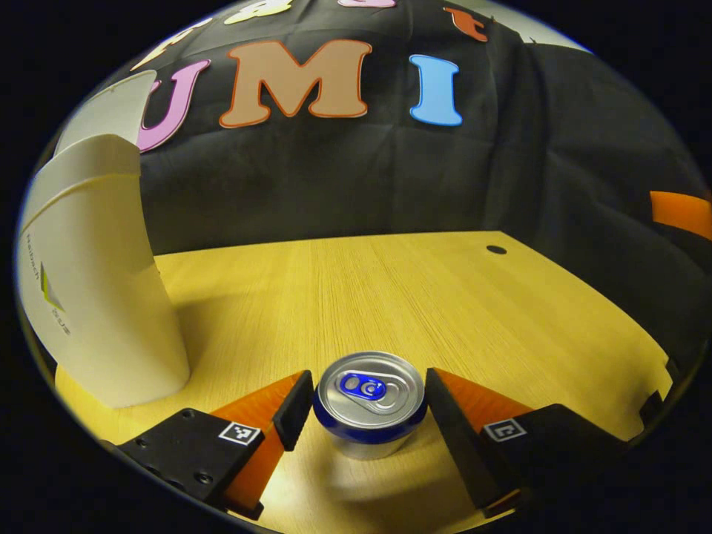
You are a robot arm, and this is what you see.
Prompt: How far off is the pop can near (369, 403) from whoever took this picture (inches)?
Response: 4.1

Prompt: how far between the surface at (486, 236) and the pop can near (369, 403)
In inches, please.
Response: 25.9

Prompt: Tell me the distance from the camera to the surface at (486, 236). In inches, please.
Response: 24.1

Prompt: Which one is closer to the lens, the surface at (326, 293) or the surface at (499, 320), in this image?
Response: surface at (499, 320)

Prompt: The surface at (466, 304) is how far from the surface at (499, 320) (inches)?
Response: 2.5

